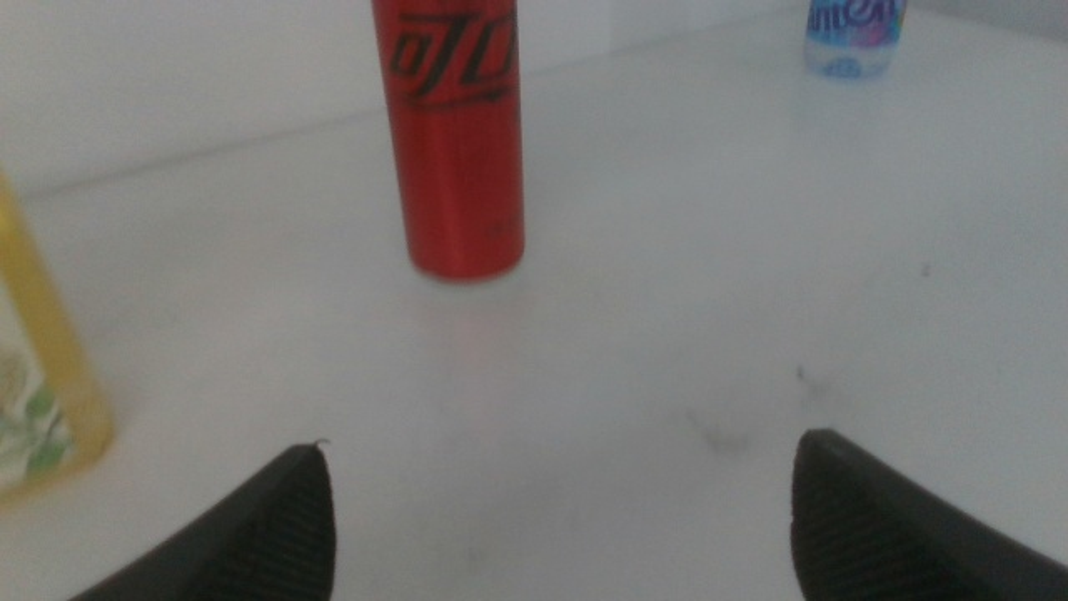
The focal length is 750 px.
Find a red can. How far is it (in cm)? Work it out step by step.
Position in the image: (454, 136)
Opposite edges: (392, 141), (520, 137)
Span in pixels = √((520 - 392)² + (141 - 137)²) = 128 px
Physical span ≈ 5.3 cm
Distance = focal length × physical span / span in pixels = 750 × 5.3 / 128 = 31.1 cm
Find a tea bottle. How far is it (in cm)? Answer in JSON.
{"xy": [35, 401], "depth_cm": 24.9}
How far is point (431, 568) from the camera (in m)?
0.226
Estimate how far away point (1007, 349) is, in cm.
29.8
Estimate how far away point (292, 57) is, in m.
0.489
